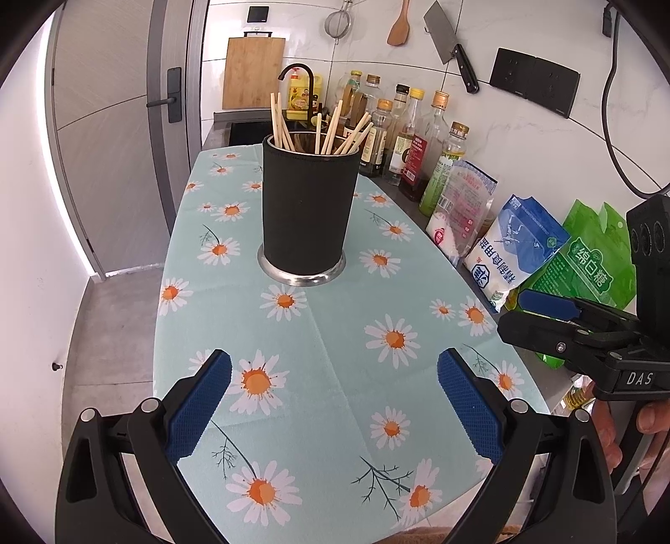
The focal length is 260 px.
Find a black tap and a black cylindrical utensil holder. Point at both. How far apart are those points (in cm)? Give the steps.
Black tap: at (310, 112), depth ≈ 94.4 cm
Black cylindrical utensil holder: at (308, 189), depth ≈ 23.6 cm
Gap in the image plane ≈ 64.3 cm
Depth gap = 94.4 - 23.6 = 70.8 cm
Straight-line distance = sqrt(gap in the image plane^2 + depth gap^2) = sqrt(64.3^2 + 70.8^2) = 95.6 cm
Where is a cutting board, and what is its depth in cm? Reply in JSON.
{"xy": [243, 93], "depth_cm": 87.8}
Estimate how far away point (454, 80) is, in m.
0.38
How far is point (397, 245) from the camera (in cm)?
41.2
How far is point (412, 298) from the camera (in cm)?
33.1
